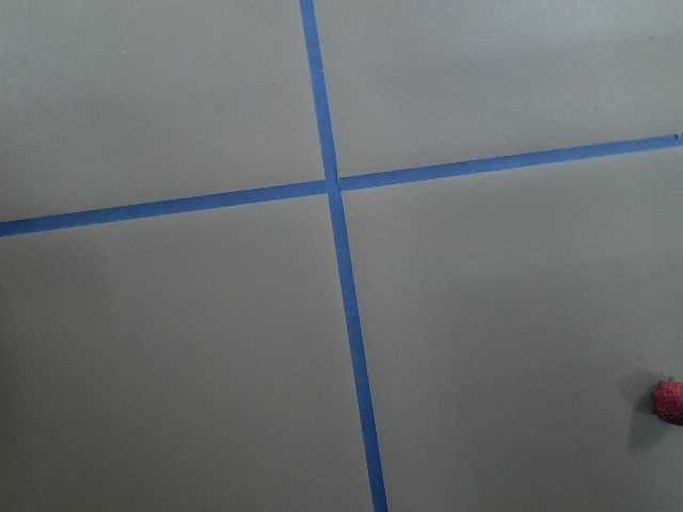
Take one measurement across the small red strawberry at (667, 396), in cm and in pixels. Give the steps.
Real size: about 2.8 cm
Endpoints: (667, 381), (667, 421)
Apparent size = 421 - 381 = 40 px
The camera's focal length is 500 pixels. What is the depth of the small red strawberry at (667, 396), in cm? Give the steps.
Distance from the camera = focal length * real size / apparent size = 500 * 2.8 / 40 = 35.0 cm
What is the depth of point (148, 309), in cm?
34.1
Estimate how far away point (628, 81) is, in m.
0.372
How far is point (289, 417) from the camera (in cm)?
34.4
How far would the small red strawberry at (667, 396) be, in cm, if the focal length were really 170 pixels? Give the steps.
Distance from the camera = focal length * real size / apparent size = 170 * 2.8 / 40 = 11.9 cm
